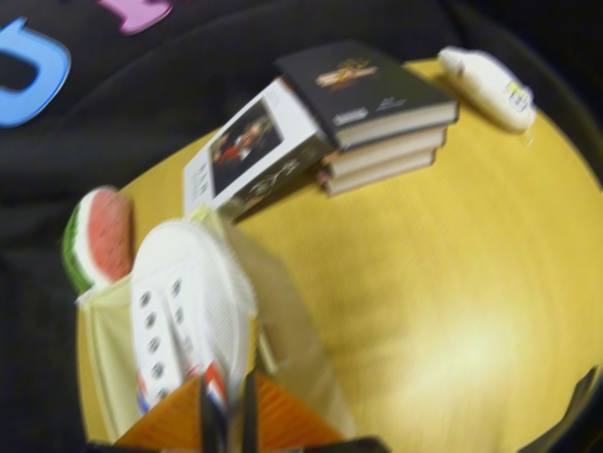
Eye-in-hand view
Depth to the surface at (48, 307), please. 643 millimeters
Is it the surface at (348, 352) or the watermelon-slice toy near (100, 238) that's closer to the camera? The surface at (348, 352)
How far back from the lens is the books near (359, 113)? 284 millimeters
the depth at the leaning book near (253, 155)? 346 millimeters
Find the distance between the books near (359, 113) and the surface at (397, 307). 251 millimeters
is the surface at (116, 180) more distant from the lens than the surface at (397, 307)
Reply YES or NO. YES
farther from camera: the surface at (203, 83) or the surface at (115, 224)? The surface at (203, 83)
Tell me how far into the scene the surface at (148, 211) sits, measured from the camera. 543 millimeters
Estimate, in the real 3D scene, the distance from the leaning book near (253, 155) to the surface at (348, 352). 300 millimeters
